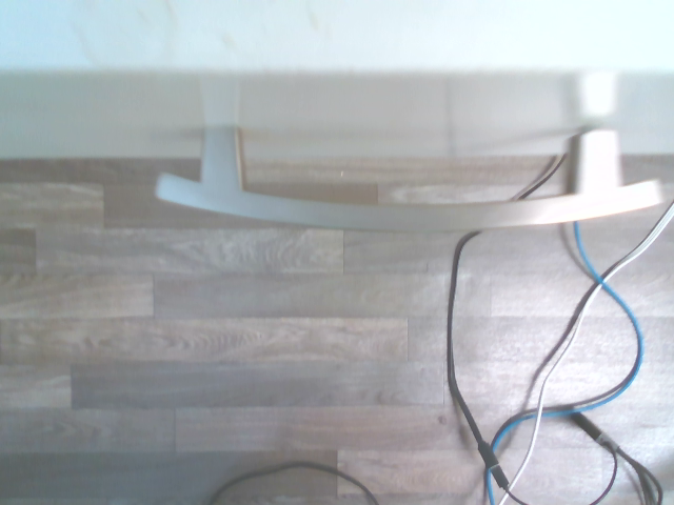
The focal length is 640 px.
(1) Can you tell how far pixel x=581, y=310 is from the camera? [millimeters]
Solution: 929mm
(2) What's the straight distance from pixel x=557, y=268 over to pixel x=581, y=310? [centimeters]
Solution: 7.0cm
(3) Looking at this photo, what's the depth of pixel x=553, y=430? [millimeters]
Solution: 931mm
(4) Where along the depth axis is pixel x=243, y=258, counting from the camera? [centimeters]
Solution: 91.6cm
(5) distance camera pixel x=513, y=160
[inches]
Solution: 36.5in
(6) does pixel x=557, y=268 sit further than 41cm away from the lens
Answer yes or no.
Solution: Yes
